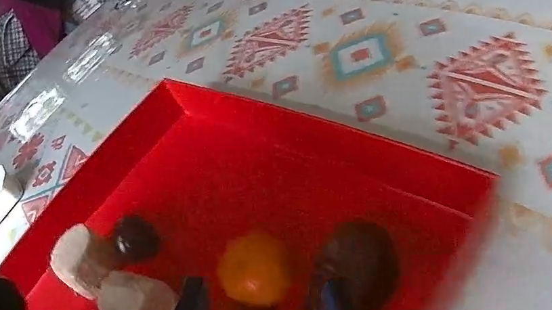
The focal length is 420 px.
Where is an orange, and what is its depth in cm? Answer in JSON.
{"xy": [255, 276], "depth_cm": 16.5}
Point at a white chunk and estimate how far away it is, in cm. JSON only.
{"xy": [131, 300], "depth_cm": 18.0}
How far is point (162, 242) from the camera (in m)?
0.233
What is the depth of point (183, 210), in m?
0.242
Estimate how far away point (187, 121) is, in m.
0.296
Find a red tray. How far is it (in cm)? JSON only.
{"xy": [213, 166], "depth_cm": 25.4}
